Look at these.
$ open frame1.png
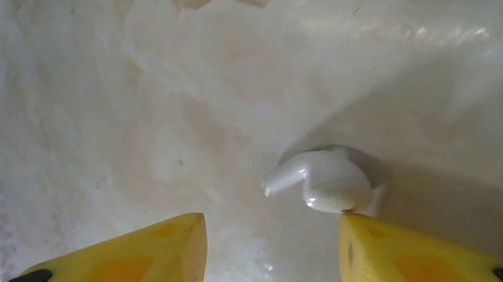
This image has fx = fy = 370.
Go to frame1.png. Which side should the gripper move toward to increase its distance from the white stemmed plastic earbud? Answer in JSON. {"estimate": "left"}
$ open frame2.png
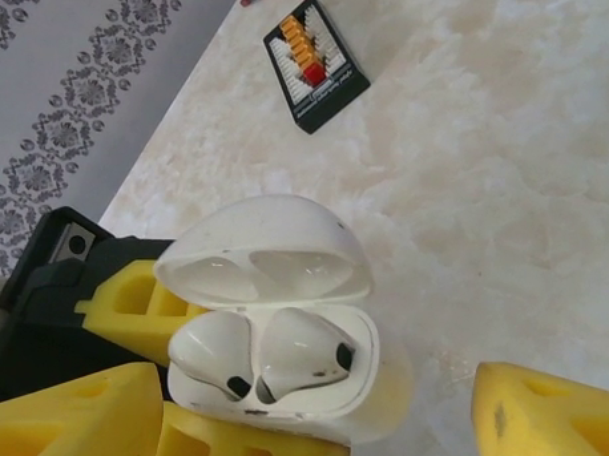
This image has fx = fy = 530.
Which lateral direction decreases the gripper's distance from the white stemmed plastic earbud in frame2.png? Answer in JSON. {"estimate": "left"}
